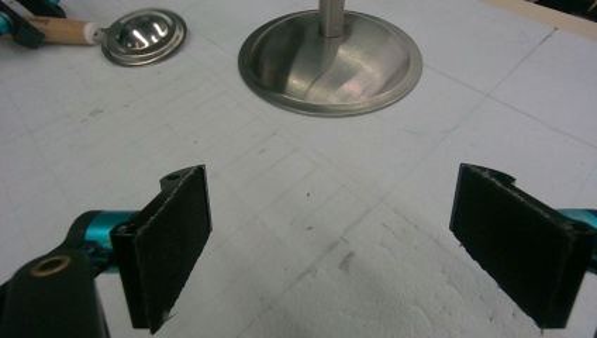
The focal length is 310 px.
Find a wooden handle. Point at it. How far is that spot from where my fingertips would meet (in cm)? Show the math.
Where the fingertips would meet: at (322, 186), depth ≈ 11.2 cm
Wooden handle: at (65, 31), depth ≈ 26.2 cm
Forward = object depth - fingertip depth = 26.2 - 11.2 = 15.0 cm
Right of the fingertips ≈ -20.9 cm
Down from the fingertips ≈ -12.5 cm
Total distance = sqrt(forward^2 + right^2 + down^2) = sqrt(15.0^2 + (-20.9)^2 + (-12.5)^2) = 28.6 cm
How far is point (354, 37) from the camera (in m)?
0.25
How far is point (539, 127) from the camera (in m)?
0.19
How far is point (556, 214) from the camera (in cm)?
6.5
